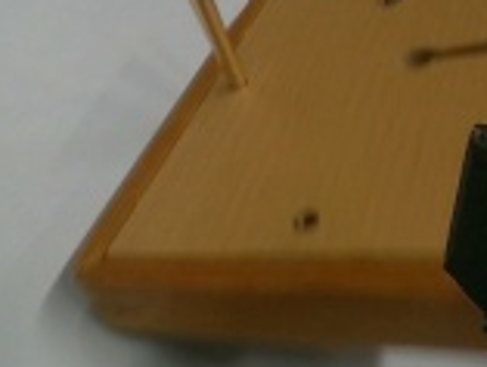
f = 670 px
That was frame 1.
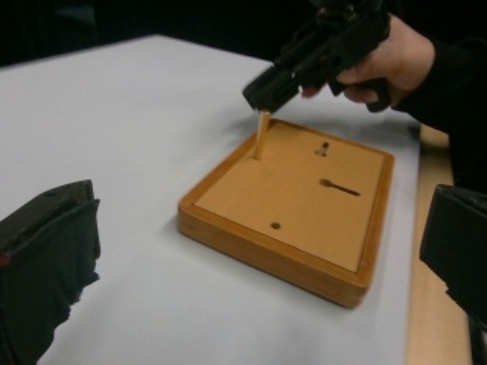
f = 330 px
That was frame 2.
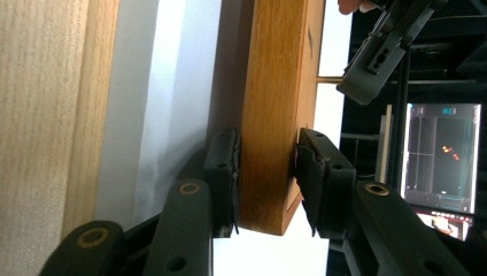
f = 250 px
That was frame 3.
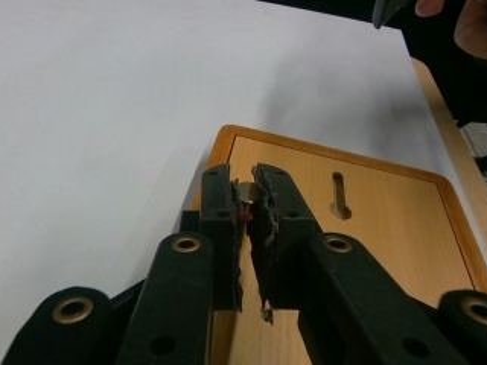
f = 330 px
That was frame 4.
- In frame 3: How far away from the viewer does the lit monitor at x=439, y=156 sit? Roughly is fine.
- Close to 174cm.
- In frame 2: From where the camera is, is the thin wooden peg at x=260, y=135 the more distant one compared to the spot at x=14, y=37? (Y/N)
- N
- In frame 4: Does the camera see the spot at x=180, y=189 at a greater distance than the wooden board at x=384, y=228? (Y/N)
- Y
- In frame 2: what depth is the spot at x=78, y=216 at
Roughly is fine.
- Its depth is about 7cm.
